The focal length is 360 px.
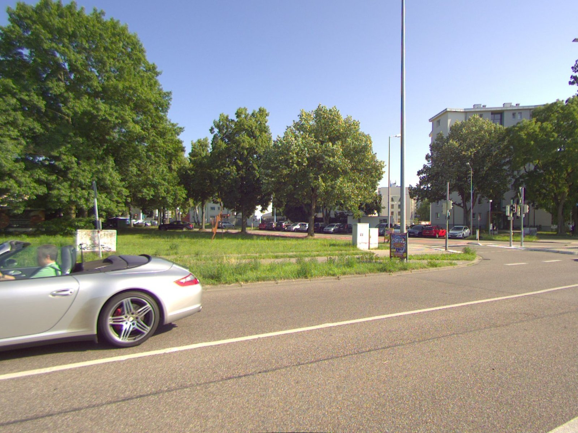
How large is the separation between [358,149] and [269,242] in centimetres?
1264

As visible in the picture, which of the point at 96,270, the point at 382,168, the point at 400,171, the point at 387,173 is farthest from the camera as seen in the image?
the point at 382,168

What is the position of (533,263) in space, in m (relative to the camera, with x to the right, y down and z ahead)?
(9.36, 1.74, 13.38)

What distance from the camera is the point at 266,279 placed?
9241 millimetres

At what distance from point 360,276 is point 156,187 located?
3068 centimetres

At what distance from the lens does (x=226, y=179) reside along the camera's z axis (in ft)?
118

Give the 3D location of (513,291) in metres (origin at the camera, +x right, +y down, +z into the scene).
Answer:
(5.03, 1.61, 7.84)

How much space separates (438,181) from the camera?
53.0m

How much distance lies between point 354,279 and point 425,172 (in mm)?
53896

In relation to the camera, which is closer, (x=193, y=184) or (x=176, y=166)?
(x=193, y=184)

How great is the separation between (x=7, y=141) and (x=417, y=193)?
170 feet

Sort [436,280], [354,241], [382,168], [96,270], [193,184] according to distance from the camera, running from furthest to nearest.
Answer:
[193,184] > [382,168] > [354,241] > [436,280] > [96,270]

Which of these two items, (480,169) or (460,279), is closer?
(460,279)

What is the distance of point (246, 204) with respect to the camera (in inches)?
1524

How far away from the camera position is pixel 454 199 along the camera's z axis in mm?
69570

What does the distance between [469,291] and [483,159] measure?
54032 millimetres

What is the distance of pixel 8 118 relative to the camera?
96.5ft

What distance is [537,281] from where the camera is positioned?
9.07 m

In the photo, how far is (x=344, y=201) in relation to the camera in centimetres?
2790

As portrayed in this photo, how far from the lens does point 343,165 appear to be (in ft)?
93.4

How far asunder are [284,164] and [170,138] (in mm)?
17821

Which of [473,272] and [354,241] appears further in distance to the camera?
[354,241]

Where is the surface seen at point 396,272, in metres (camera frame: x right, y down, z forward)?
(3.40, 1.70, 11.14)
